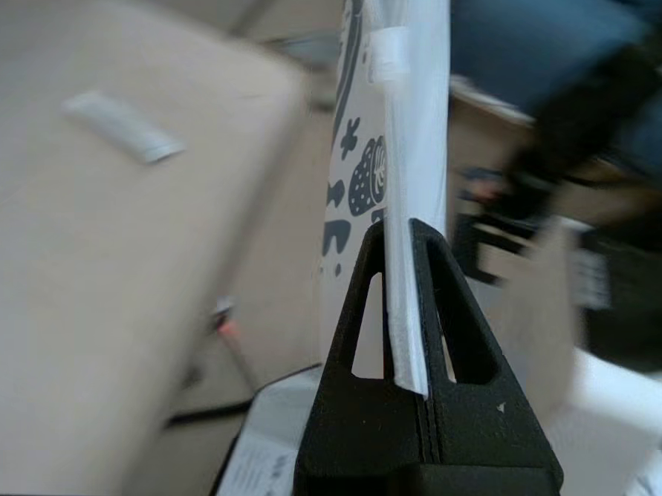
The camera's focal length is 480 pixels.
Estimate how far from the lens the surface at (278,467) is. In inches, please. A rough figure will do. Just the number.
28

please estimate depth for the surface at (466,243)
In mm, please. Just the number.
599

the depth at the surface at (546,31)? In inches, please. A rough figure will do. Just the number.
48

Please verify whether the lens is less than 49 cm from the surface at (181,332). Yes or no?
yes

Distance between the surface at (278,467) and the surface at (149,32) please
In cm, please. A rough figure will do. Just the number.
59

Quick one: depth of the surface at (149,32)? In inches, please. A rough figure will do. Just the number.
17

